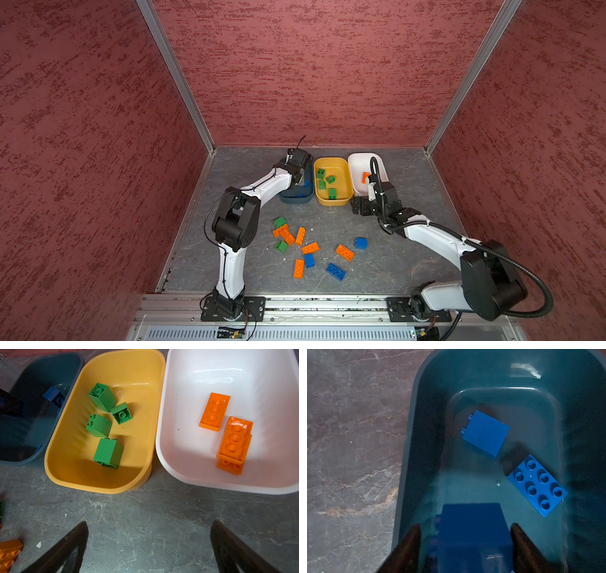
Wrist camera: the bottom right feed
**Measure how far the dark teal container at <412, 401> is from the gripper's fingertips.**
4.1 inches

